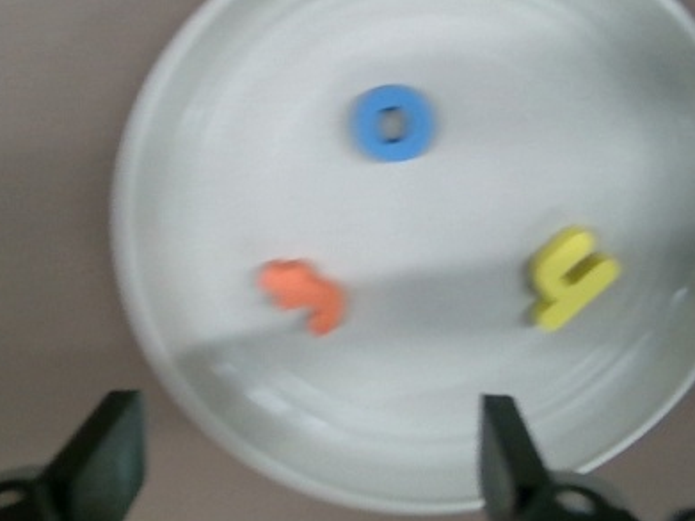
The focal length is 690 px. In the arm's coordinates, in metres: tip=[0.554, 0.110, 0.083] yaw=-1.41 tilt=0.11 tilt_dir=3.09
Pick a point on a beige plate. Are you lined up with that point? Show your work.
Beige plate: at (217, 59)
Where the gripper would land: (333, 293)
Offset right in the image ≈ -0.035 m
Offset up in the image ≈ 0.081 m
Image right, in the arm's axes = (cos(yaw), sin(yaw)) = (cos(-1.41), sin(-1.41)) = (0.160, -0.987)
Image up, in the arm's axes = (-sin(yaw), cos(yaw)) = (0.987, 0.160)
Move = offset right × image right + offset up × image up = -0.035 × (0.160, -0.987) + 0.081 × (0.987, 0.160) = (0.074, 0.048) m
Target = tip + move = (0.554, 0.110) + (0.074, 0.048) = (0.628, 0.158) m
Distance to move = √(0.074² + 0.048²) = 0.088 m
Lined up (within 0.02 m)? 0.088 ≥ 0.02, so no
